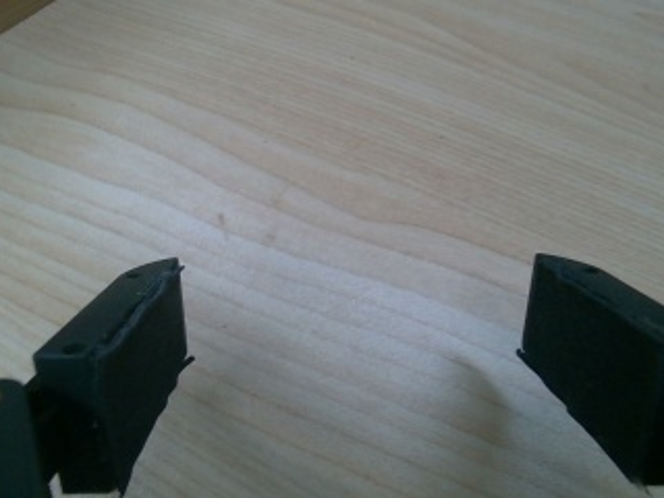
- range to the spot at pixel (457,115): 163 mm.
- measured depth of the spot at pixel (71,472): 63 mm.
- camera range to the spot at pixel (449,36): 190 mm.
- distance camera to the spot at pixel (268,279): 122 mm.
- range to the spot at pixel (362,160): 148 mm.
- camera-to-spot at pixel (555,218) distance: 140 mm.
